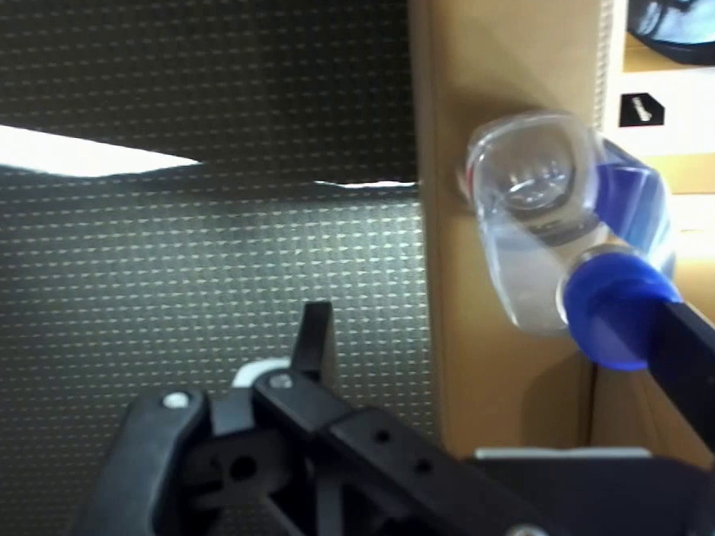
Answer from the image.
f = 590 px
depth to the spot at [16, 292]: 115.0 cm
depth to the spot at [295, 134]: 99.1 cm
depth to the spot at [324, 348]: 13.2 cm
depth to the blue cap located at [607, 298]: 16.0 cm
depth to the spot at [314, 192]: 102.7 cm
